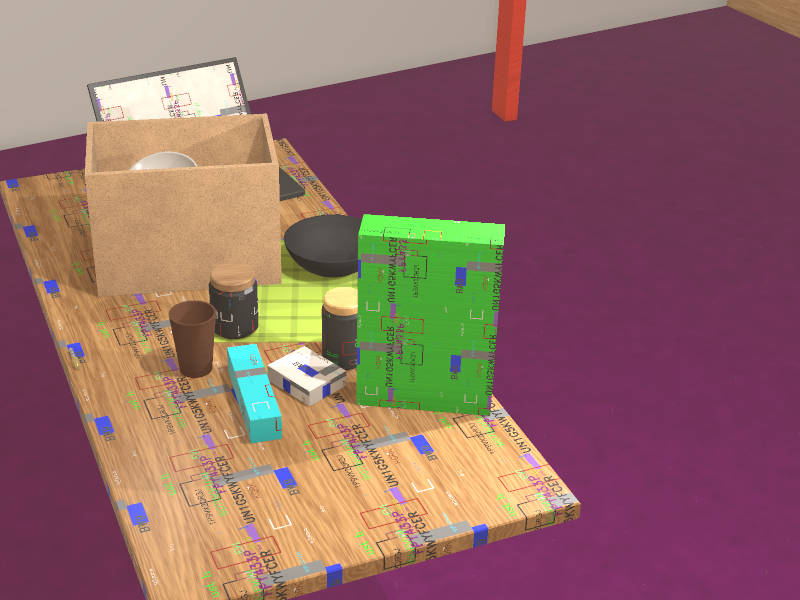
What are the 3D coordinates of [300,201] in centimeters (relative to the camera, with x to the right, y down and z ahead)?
(-18.6, -18.4, 244.7)

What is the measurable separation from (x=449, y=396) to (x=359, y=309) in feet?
0.62

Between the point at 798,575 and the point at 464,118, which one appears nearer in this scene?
the point at 798,575

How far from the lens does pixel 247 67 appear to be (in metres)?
4.68

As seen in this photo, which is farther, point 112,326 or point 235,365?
point 112,326

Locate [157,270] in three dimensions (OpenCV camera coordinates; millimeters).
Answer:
(-395, -48, 2137)

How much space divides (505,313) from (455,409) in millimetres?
1698

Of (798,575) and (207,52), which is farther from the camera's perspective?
(207,52)

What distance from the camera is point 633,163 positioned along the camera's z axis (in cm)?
439.7

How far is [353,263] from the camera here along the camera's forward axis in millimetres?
2160

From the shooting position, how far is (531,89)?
16.119ft

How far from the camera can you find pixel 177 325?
190.4 centimetres

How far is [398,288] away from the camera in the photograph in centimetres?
180.0

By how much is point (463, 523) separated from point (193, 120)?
2.938 feet

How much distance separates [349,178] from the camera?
13.930 ft

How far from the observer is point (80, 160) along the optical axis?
14.122ft

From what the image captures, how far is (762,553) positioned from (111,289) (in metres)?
1.51
